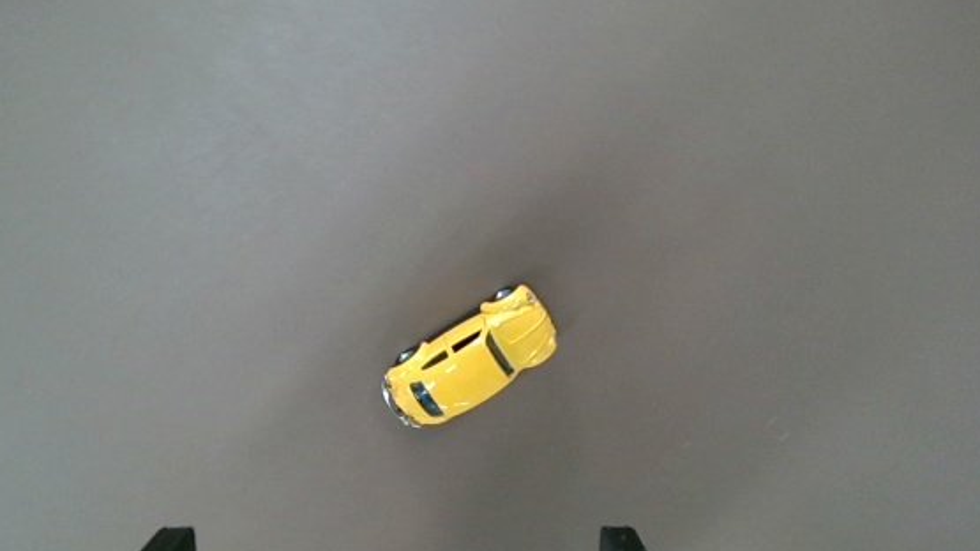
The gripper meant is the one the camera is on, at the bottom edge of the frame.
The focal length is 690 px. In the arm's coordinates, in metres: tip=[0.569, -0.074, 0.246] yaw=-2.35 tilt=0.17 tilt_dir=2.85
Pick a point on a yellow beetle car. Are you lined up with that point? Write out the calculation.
Yellow beetle car: at (444, 377)
Spot straight below the gripper: (390, 284)
Gap right in the image ≈ 0.029 m
Gap up in the image ≈ -0.048 m
Image right, in the arm's axes = (cos(yaw), sin(yaw)) = (cos(-2.35), sin(-2.35)) = (-0.703, -0.711)
Image up, in the arm's axes = (-sin(yaw), cos(yaw)) = (0.711, -0.703)
Move = gap right × image right + gap up × image up = 0.029 × (-0.703, -0.711) + (-0.048) × (0.711, -0.703) = (-0.055, 0.013) m
Goal = tip + move = (0.569, -0.074) + (-0.055, 0.013) = (0.514, -0.061) m
Distance to move = √((-0.055)² + 0.013²) = 0.057 m
Lined up (within 0.02 m)? 0.057 ≥ 0.02, so no
